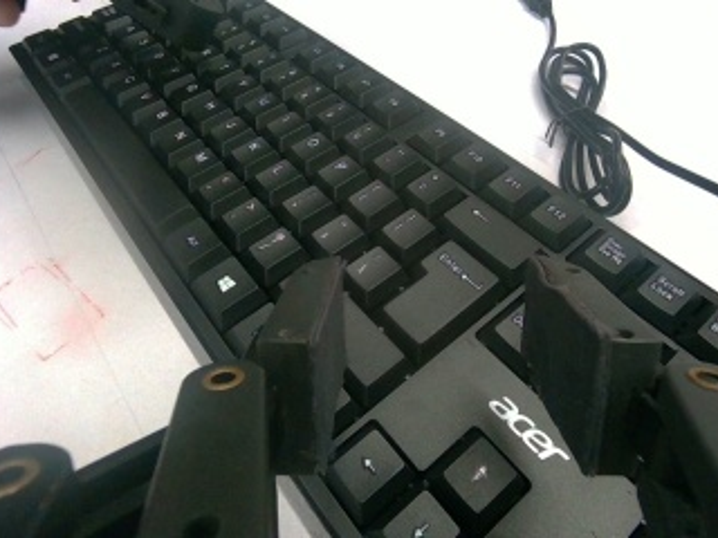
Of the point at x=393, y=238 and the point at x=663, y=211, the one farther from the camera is the point at x=663, y=211.
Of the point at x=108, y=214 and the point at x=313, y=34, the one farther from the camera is the point at x=313, y=34.
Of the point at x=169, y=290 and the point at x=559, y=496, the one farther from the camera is the point at x=169, y=290.
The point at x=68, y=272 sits 19 cm from the camera.
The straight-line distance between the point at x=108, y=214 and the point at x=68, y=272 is 3 cm.
